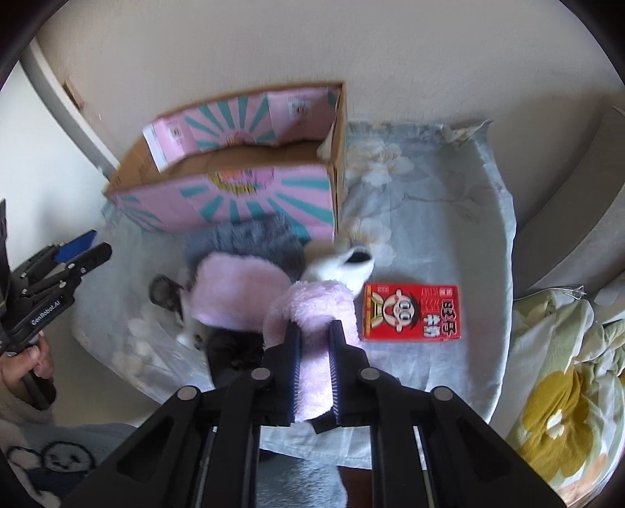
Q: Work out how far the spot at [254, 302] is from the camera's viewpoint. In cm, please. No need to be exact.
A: 17 cm
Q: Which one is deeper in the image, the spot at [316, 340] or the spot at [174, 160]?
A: the spot at [174, 160]
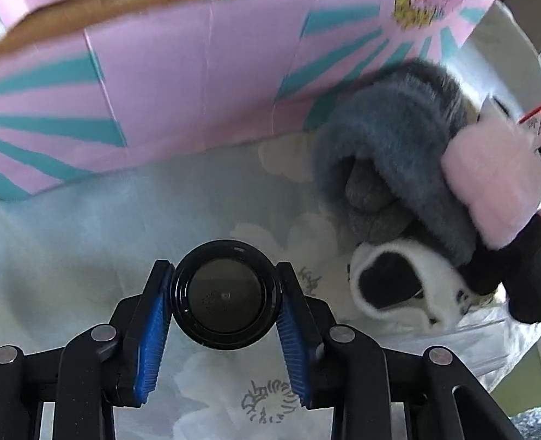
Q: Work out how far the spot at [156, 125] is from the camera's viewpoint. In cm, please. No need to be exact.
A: 16 cm
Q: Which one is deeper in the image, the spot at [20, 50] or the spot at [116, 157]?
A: the spot at [116, 157]
